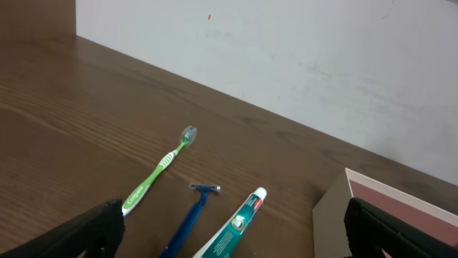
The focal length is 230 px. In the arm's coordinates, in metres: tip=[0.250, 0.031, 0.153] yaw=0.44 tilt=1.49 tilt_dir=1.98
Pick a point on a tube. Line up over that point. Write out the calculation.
Tube: at (218, 240)
Where the gripper would land: below the picture
Offset right in the picture ≈ 0.039 m
Offset up in the picture ≈ 0.091 m
Picture right, in the arm's axes = (cos(yaw), sin(yaw)) = (cos(0.44), sin(0.44)) = (0.905, 0.426)
Picture up, in the arm's axes = (-sin(yaw), cos(yaw)) = (-0.426, 0.905)
Move = offset right · picture right + offset up · picture up = 0.039 · (0.905, 0.426) + 0.091 · (-0.426, 0.905) = (-0.003, 0.099) m
New position = tip + move = (0.250, 0.031) + (-0.003, 0.099) = (0.247, 0.130) m
Length of the move = √((-0.003)² + 0.099²) = 0.099 m
Lined up to begin with (within 0.02 m)? 0.099 ≥ 0.02, so no
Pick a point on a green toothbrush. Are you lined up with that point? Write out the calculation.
Green toothbrush: at (189, 132)
Where the gripper would land: below the picture
Offset right in the picture ≈ -0.022 m
Offset up in the picture ≈ 0.275 m
Picture right, in the arm's axes = (cos(yaw), sin(yaw)) = (cos(0.44), sin(0.44)) = (0.905, 0.426)
Picture up, in the arm's axes = (-sin(yaw), cos(yaw)) = (-0.426, 0.905)
Move = offset right · picture right + offset up · picture up = -0.022 · (0.905, 0.426) + 0.275 · (-0.426, 0.905) = (-0.137, 0.240) m
New position = tip + move = (0.250, 0.031) + (-0.137, 0.240) = (0.113, 0.271) m
Length of the move = √((-0.137)² + 0.240²) = 0.276 m
Lined up (within 0.02 m)? 0.276 ≥ 0.02, so no
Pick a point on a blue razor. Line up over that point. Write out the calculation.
Blue razor: at (189, 221)
Where the gripper would land: below the picture
Offset right in the picture ≈ 0.006 m
Offset up in the picture ≈ 0.114 m
Picture right, in the arm's axes = (cos(yaw), sin(yaw)) = (cos(0.44), sin(0.44)) = (0.905, 0.426)
Picture up, in the arm's axes = (-sin(yaw), cos(yaw)) = (-0.426, 0.905)
Move = offset right · picture right + offset up · picture up = 0.006 · (0.905, 0.426) + 0.114 · (-0.426, 0.905) = (-0.043, 0.106) m
New position = tip + move = (0.250, 0.031) + (-0.043, 0.106) = (0.207, 0.137) m
Length of the move = √((-0.043)² + 0.106²) = 0.114 m
Lined up to begin with (within 0.02 m)? 0.114 ≥ 0.02, so no
